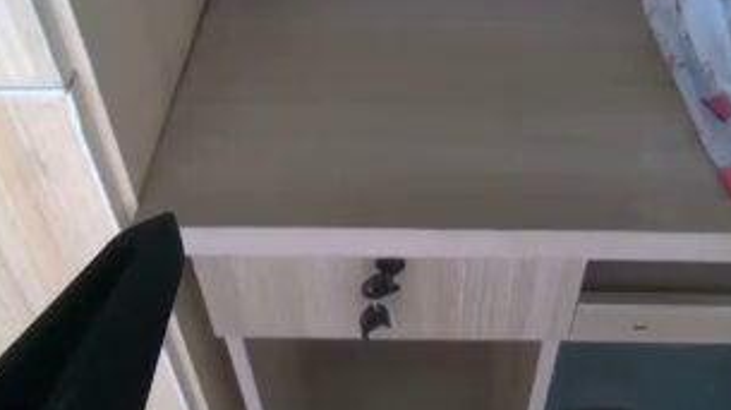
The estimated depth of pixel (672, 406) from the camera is 114 centimetres.
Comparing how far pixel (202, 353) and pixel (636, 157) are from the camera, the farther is pixel (202, 353).
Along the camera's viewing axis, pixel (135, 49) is 54 centimetres out.
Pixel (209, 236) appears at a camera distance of 53 centimetres.
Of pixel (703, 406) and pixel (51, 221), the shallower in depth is pixel (51, 221).
